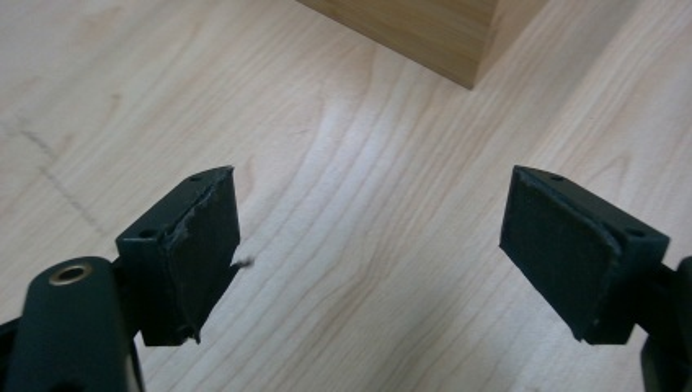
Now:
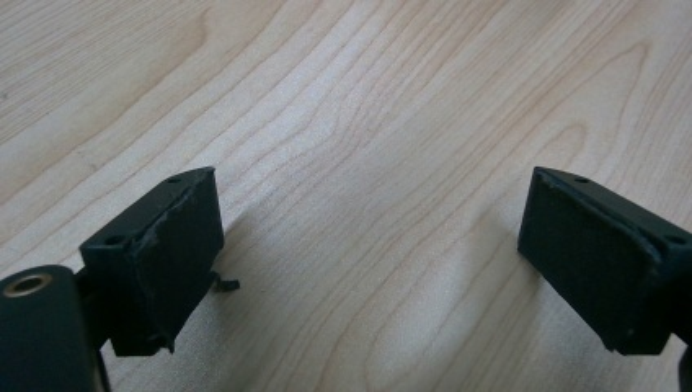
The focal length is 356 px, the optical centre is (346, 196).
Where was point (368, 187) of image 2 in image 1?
[390, 315]
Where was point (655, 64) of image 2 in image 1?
[634, 177]
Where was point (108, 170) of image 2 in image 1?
hidden
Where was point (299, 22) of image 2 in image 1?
[325, 162]
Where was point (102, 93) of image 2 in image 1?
hidden
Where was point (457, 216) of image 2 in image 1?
[463, 338]
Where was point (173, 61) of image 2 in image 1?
hidden
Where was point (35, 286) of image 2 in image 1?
on the gripper
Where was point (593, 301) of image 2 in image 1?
on the gripper
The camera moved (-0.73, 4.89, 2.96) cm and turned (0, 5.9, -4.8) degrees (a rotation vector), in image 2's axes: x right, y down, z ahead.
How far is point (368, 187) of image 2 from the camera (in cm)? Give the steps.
Same point in image 1: (390, 315)
Lens distortion: small
Corrected for the turn = (390, 315) rotated by (0, -5.9, 4.8) degrees = (343, 316)
Shift in y = 316 − 187 = 129 px
Pixels from centre = 316 − 196 = 120 px
Depth = (focal length × move down − pixels from centre × move ahead) ÷ shift = (356 × 4.89 − 120 × 2.96) ÷ 129 = (1740.84 − 355.2) ÷ 129 = 1385.64 ÷ 129 = 10.7 cm
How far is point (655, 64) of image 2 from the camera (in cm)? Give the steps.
Same point in image 1: (634, 177)
Lens distortion: small
Corrected for the turn = (634, 177) rotated by (0, -5.9, 4.8) degrees = (578, 199)
Shift in y = 199 − 64 = 135 px
Pixels from centre = 199 − 196 = 3 px
Depth = (focal length × move down − pixels from centre × move ahead) ÷ shift = (356 × 4.89 − 3 × 2.96) ÷ 135 = (1740.84 − 8.88) ÷ 135 = 1731.96 ÷ 135 = 12.8 cm
